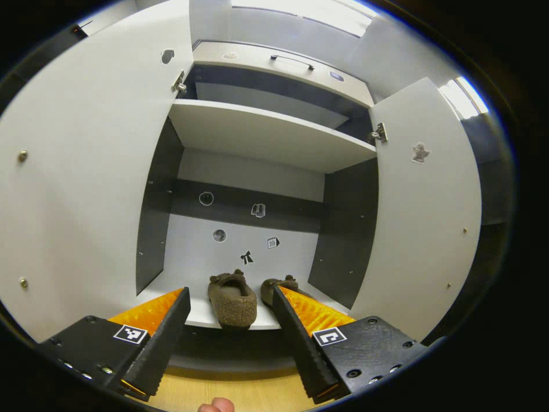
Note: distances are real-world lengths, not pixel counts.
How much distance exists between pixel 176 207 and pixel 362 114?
0.64 m

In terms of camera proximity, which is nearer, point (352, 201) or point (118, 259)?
point (118, 259)

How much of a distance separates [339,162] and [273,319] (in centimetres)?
46.0

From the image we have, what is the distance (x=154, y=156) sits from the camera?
0.882ft

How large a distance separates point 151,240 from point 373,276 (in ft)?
1.58

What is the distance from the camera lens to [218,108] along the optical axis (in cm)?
28.4

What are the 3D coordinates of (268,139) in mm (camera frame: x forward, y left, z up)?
(408, 9, 174)

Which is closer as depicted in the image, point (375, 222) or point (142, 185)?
point (142, 185)

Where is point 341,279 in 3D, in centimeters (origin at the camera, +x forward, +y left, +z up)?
(43.3, -18.5, -21.4)

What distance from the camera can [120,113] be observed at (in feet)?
0.40

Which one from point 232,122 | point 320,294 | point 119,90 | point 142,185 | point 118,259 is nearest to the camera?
point 119,90

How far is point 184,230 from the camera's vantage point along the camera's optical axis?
492mm

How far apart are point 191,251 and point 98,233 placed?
1.309 feet

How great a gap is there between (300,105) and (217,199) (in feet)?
1.40

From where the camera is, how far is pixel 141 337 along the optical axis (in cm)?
5.3

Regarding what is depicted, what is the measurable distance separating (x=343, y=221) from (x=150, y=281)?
52.1 cm

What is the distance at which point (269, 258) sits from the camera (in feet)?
1.87

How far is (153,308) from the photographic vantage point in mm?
96

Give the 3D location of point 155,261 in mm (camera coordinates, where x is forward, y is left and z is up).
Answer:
(365, 283, -156)

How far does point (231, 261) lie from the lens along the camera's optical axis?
0.54 meters

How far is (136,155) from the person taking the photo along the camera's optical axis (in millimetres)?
194

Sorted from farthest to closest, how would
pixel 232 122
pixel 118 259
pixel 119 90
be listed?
pixel 232 122 > pixel 118 259 > pixel 119 90

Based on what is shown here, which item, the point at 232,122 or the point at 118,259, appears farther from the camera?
the point at 232,122
